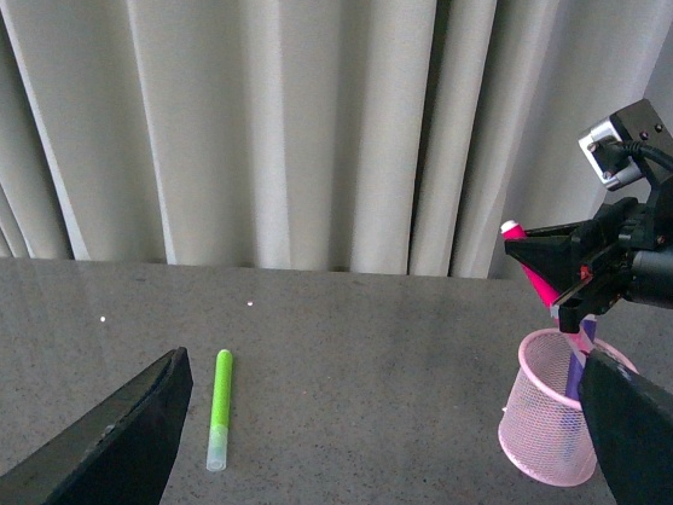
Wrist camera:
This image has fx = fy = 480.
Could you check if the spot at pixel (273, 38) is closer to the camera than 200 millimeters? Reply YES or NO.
NO
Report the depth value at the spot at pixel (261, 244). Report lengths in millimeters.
667 millimeters
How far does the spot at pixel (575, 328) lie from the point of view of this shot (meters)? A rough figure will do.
0.30 meters
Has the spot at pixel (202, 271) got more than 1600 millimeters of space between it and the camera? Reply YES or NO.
NO
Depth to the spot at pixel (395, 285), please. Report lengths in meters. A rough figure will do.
0.65 meters
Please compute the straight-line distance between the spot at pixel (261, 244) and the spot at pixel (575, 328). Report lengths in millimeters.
448 millimeters
